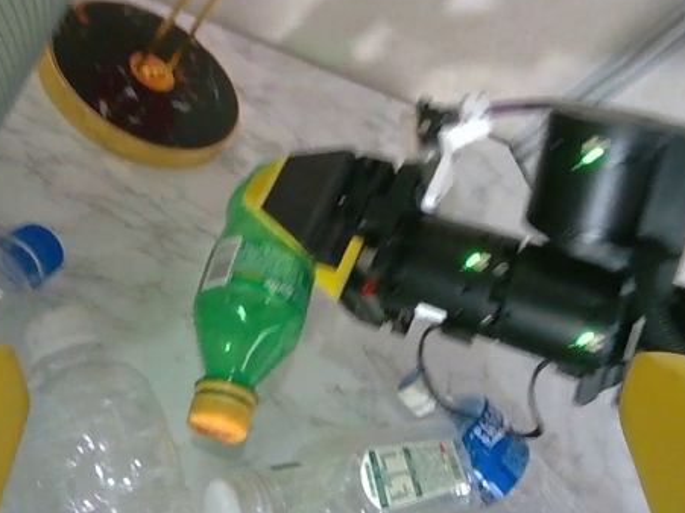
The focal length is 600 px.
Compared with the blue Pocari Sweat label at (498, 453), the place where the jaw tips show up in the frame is higher.
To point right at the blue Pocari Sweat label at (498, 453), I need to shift 0.113 meters right and 0.260 meters down.
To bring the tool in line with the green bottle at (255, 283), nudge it left.
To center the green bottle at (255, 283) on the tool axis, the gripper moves 0.035 meters left and 0.114 meters down.
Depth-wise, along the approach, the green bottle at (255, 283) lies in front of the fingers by 0.172 meters.
